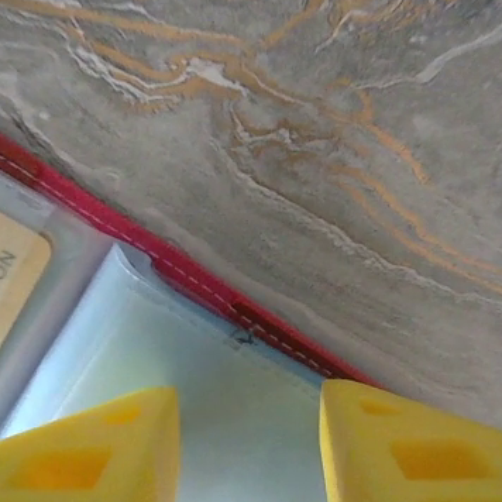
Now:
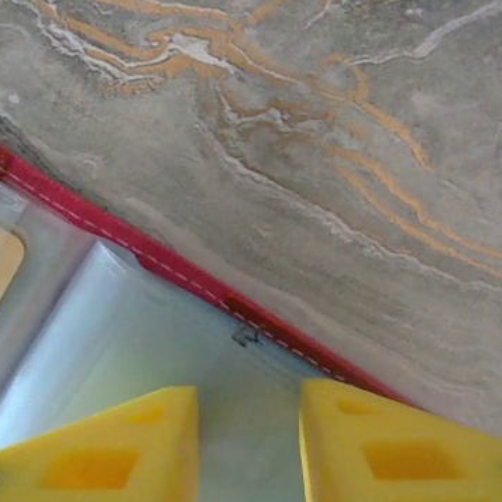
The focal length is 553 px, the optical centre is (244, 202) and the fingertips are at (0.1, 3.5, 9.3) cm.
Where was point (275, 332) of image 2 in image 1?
[280, 335]
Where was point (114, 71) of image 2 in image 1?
[136, 91]
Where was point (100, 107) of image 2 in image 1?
[123, 125]
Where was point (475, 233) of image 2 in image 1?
[472, 248]
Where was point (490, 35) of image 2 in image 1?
[490, 62]
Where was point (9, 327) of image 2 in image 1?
[39, 319]
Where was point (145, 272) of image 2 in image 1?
[156, 276]
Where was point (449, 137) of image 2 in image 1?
[448, 158]
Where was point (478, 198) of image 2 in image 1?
[475, 215]
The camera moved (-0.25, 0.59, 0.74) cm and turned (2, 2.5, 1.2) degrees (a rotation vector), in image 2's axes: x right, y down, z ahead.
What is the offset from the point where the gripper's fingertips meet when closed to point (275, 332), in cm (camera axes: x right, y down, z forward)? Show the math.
Match in image 1: (280, 335)
Lens distortion: small
With the camera's turn undone = (280, 335) rotated by (-2, -2.5, -1.2) degrees = (259, 355)
Shift in y = 355 - 332 = 23 px
Pixels from centre = 355 - 202 = 153 px
Depth = (focal length * move down - pixels from centre * move ahead) / shift = (553 * 0.59 - 153 * 0.74) / 23 = (326.27 - 113.22) / 23 = 213.05 / 23 = 9.3 cm
Right of the camera = (x - centre x) * depth / focal length = (275 - 244) * 9.3 / 553 = 0.5 cm
Down from the camera = (y - centre y) * depth / focal length = (332 - 202) * 9.3 / 553 = 2.2 cm
Offset = (right, down, depth) - fingertips = (0.5, 2.2, 9.3) - (0.1, 3.5, 9.3) = (0.4, -1.3, 0.0) cm
Between the fingers? maybe
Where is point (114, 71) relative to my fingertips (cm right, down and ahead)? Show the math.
Match in image 1: (136, 91)
Lens distortion: small
With the camera's turn undone = (136, 91) rotated by (-2, -2.5, -1.2) degrees = (109, 113)
Shift in y = 113 - 71 = 42 px
Pixels from centre = 113 - 202 = -89 px
Depth = (focal length * move down - pixels from centre * move ahead) / shift = (553 * 0.59 - (-89) * 0.74) / 42 = (326.27 - (-65.86)) / 42 = 392.13 / 42 = 9.3 cm
Right of the camera = (x - centre x) * depth / focal length = (114 - 244) * 9.3 / 553 = -2.2 cm
Down from the camera = (y - centre y) * depth / focal length = (71 - 202) * 9.3 / 553 = -2.2 cm
Offset = (right, down, depth) - fingertips = (-2.2, -2.2, 9.3) - (0.1, 3.5, 9.3) = (-2.3, -5.7, 0.0) cm
Between the fingers? no
